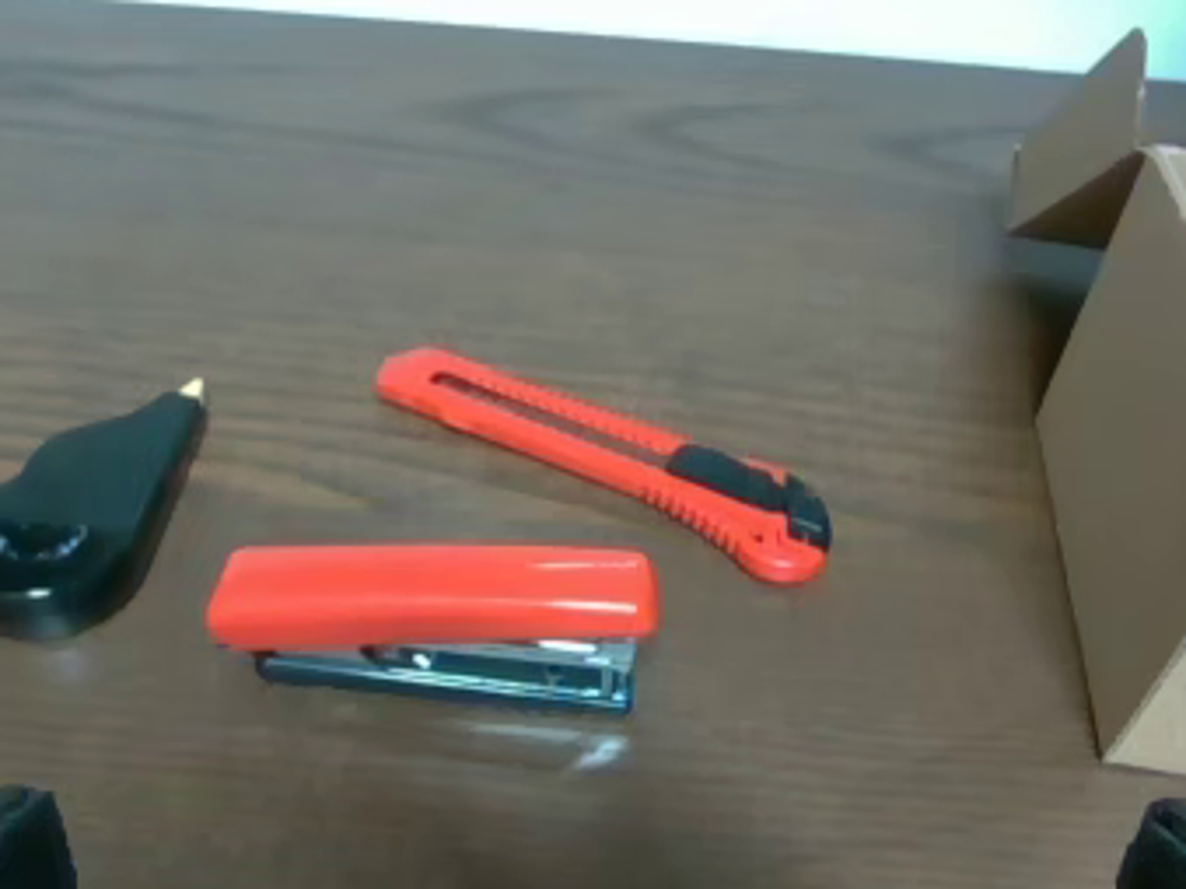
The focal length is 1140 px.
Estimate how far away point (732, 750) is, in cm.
27.3
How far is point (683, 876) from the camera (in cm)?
24.8
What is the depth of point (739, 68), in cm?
56.8
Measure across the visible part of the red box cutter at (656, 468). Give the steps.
Actual size: about 14.3 cm
Edge pixels: (409, 350), (826, 550)
Size in pixels = sqrt((826 - 409)^2 + (550 - 350)^2) = 462 px
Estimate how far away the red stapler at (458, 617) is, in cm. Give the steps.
Actual size: about 10.0 cm
Edge pixels: (212, 596), (644, 633)
Size in pixels = sqrt((644 - 212)^2 + (633 - 596)^2) = 434 px
Depth = focal length * actual size / size in pixels = 1140 * 10.0 / 434 = 26.3 cm
